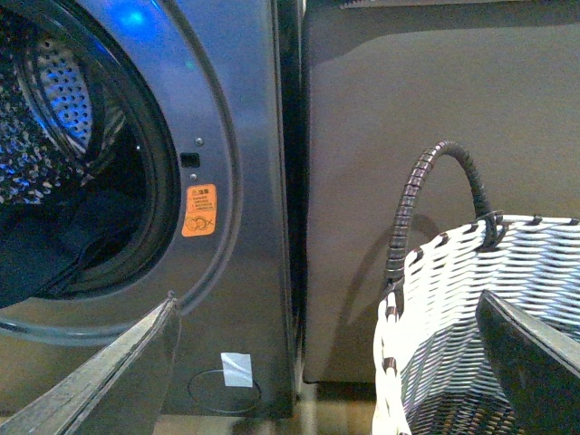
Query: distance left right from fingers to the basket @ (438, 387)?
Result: Right 16.0 centimeters.
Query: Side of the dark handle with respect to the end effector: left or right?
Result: Right.
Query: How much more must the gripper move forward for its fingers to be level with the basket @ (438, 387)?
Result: Approximately 18.4 centimeters.
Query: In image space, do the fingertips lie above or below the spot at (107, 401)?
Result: Above.
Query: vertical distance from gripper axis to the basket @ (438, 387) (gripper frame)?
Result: Down 29.8 centimeters.
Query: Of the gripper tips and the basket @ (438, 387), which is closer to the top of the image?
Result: The gripper tips.
